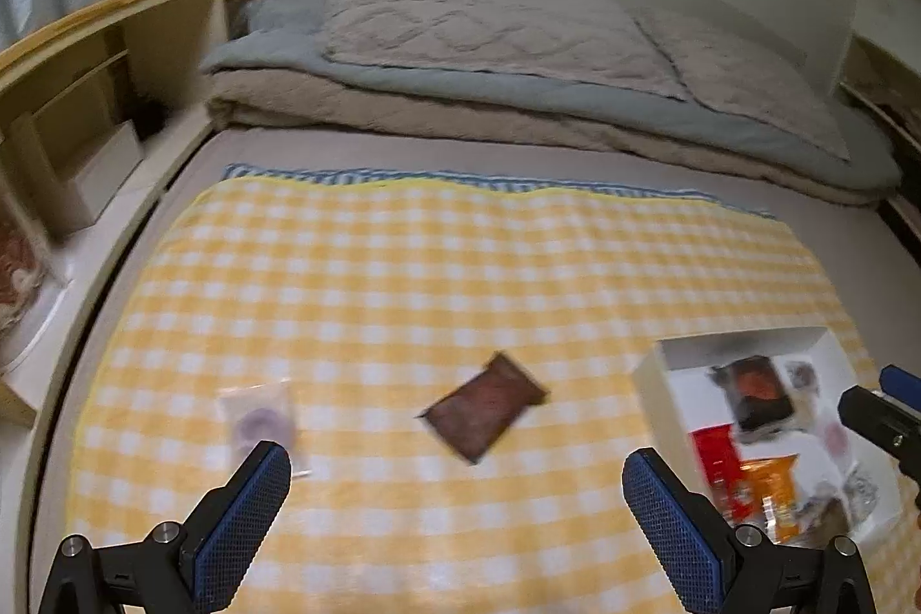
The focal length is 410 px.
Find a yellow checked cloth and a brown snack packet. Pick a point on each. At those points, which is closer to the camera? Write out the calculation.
Yellow checked cloth: at (429, 283), depth: about 35.6 cm
Brown snack packet: at (485, 416), depth: about 28.0 cm
Depths: 28.0 < 35.6
Closer to the camera: brown snack packet
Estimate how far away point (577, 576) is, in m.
0.22
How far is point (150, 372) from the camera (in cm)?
24.6
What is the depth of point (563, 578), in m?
0.22
